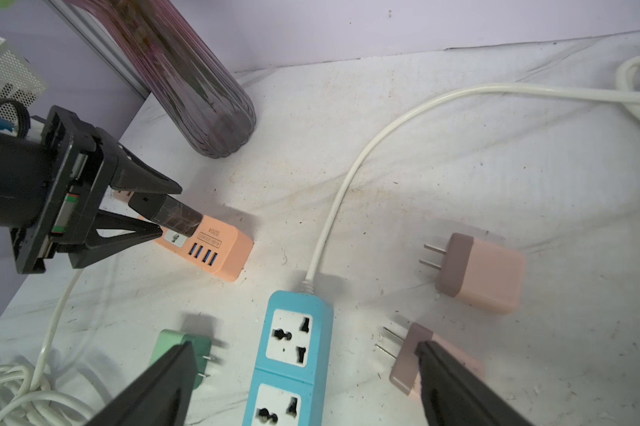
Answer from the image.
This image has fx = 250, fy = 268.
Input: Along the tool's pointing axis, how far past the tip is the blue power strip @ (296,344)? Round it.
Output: Around 7 centimeters forward.
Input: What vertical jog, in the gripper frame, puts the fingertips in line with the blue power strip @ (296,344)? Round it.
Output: Go 8 centimeters down.
